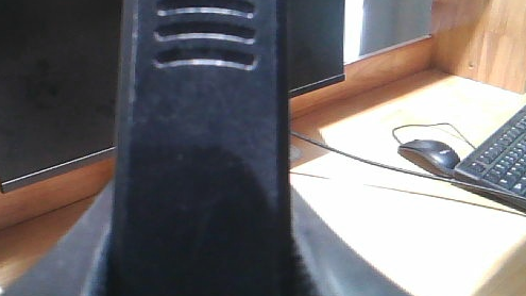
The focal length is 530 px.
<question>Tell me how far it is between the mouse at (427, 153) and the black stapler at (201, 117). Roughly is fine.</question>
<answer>approx. 86 cm</answer>
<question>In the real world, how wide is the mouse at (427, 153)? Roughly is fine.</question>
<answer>approx. 5 cm</answer>
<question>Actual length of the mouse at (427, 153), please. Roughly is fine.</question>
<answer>approx. 8 cm</answer>
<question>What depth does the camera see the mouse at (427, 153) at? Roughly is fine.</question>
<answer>approx. 86 cm</answer>
